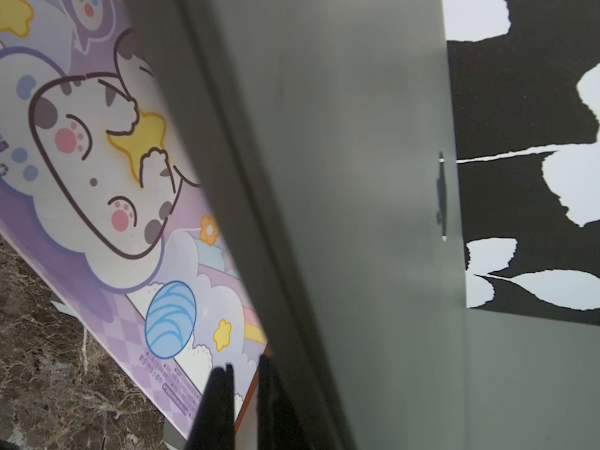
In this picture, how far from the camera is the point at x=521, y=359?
25 centimetres

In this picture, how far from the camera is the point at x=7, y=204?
11 centimetres

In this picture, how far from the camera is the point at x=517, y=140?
37 centimetres

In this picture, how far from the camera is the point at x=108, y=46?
15 centimetres

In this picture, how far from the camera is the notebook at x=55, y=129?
13 centimetres

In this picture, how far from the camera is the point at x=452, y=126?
37 centimetres

